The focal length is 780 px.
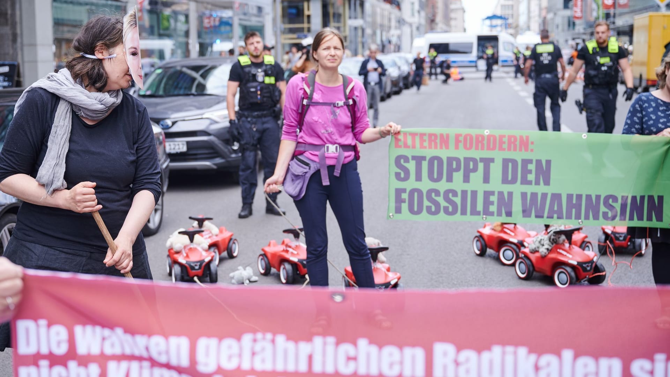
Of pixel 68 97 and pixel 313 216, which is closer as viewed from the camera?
pixel 68 97

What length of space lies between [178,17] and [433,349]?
26.8 metres

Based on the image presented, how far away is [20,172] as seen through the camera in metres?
2.87

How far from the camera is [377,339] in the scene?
2217 mm

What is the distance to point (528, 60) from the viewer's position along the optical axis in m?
15.2

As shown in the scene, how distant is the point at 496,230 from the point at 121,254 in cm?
426

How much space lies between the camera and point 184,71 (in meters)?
12.0

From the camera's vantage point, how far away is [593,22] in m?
77.1

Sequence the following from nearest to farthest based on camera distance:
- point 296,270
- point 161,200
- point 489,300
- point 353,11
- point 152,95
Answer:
point 489,300
point 296,270
point 161,200
point 152,95
point 353,11

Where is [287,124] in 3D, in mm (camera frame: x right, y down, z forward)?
(-274, -370, 4539)

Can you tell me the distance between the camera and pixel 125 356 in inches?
92.7

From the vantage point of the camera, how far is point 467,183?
5.22m

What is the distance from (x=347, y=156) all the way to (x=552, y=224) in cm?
177

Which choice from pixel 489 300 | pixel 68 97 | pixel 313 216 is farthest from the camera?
pixel 313 216

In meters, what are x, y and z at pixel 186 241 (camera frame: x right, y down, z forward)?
(-1.16, 0.41, 6.09)

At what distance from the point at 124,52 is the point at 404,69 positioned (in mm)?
34221

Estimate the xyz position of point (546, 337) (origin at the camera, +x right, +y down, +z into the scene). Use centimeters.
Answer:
(60, 42, 222)

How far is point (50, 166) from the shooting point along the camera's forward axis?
2.80 metres

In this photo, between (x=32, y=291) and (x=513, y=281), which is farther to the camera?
(x=513, y=281)

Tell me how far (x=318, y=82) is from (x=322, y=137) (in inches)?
12.4

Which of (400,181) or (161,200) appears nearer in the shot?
(400,181)

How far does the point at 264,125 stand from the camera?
8305 mm

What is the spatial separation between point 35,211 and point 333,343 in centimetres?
140
